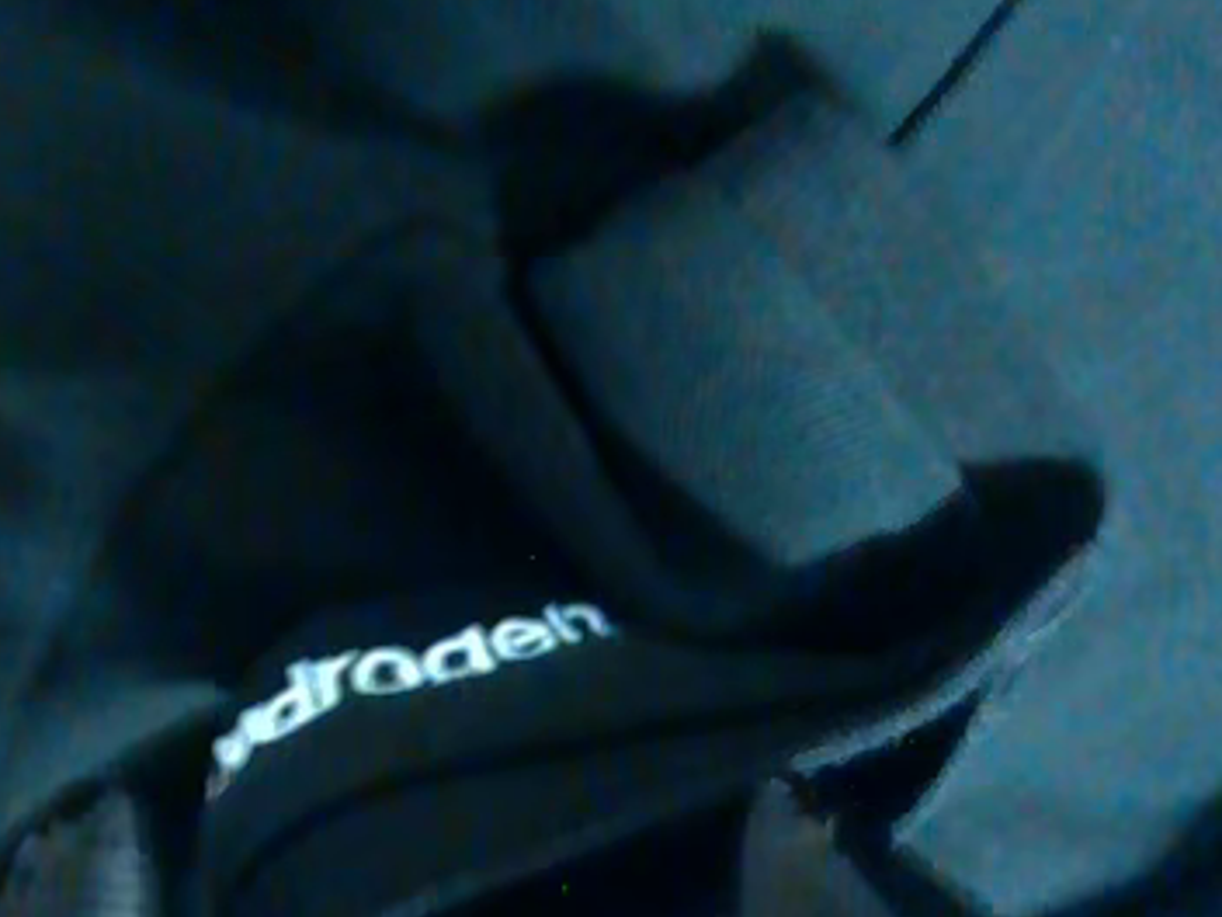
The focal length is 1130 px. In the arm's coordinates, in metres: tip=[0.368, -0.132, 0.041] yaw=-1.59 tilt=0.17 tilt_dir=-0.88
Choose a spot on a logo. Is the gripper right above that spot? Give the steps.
Logo: pixel (380, 675)
Where the gripper would land: (435, 836)
Error right in the picture ≈ -0.004 m
Error up in the picture ≈ 0.006 m
Picture right, in the arm's axes = (cos(yaw), sin(yaw)) = (cos(-1.59), sin(-1.59)) = (-0.019, -1.000)
Picture up, in the arm's axes = (-sin(yaw), cos(yaw)) = (1.000, -0.019)
Move = error right × picture right + error up × picture up = -0.004 × (-0.019, -1.000) + 0.006 × (1.000, -0.019) = (0.006, 0.004) m
Goal = tip + move = (0.368, -0.132) + (0.006, 0.004) = (0.374, -0.128) m
Distance to move = √(0.006² + 0.004²) = 0.007 m
Lined up (within 0.02 m)? 0.007 < 0.02, so yes
